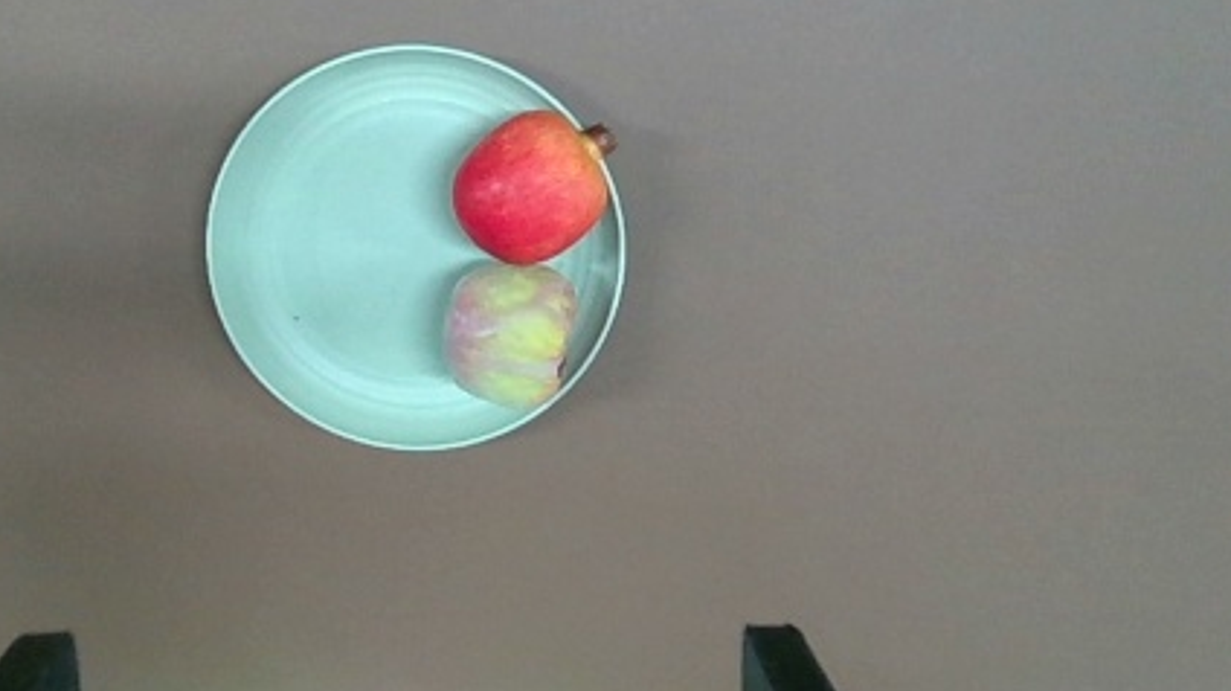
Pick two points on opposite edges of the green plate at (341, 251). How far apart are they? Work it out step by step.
Real size ≈ 22.2 cm
Edges: (415, 47), (415, 448)
Size in pixels = 448 − 47 = 401 px
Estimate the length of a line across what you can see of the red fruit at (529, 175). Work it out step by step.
Real size ≈ 6.5 cm
Edges: (489, 135), (585, 231)
Size in pixels = √((585 − 489)² + (231 − 135)²) = 136 px
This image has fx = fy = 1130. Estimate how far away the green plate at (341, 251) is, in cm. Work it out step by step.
Distance from the camera = focal length × real size ÷ size in pixels = 1130 × 22.2 ÷ 401 = 62.6 cm
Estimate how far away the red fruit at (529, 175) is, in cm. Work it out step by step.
Distance from the camera = focal length × real size ÷ size in pixels = 1130 × 6.5 ÷ 136 = 54.0 cm
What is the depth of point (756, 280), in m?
0.628
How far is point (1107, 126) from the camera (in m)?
0.602
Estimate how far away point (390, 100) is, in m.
0.599
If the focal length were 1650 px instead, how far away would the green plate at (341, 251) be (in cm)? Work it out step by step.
Distance from the camera = focal length × real size ÷ size in pixels = 1650 × 22.2 ÷ 401 = 91.3 cm
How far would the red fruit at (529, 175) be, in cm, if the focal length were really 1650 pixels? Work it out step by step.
Distance from the camera = focal length × real size ÷ size in pixels = 1650 × 6.5 ÷ 136 = 78.9 cm
